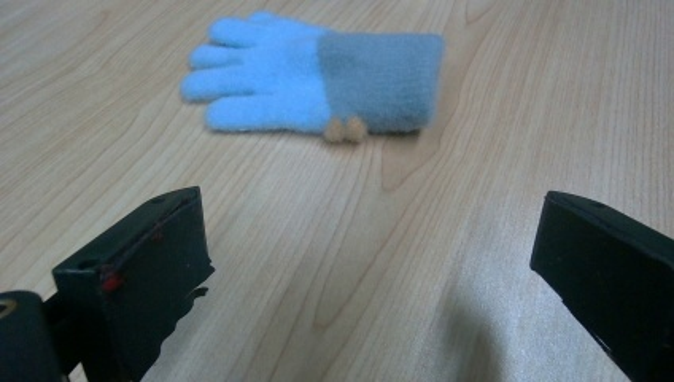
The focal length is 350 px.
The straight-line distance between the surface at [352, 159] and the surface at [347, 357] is 78 mm.
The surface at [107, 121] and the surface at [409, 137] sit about 149 mm from each other.
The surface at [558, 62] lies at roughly 179 mm from the camera.
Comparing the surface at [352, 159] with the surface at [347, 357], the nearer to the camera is the surface at [347, 357].
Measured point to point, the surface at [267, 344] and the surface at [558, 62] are 193 mm apart.
